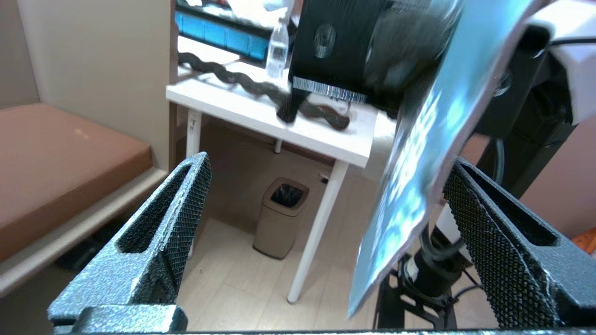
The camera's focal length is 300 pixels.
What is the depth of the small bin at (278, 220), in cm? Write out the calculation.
Actual size ~ 34.9 cm
Endpoints: (268, 256), (290, 179)
Size in pixels = sqrt((290 - 268)**2 + (256 - 179)**2) = 80 px
Depth = focal length * actual size / size in pixels = 300 * 34.9 / 80 = 130.9 cm
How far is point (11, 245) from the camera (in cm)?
61.4
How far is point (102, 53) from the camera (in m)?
0.843
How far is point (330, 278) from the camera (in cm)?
134.0
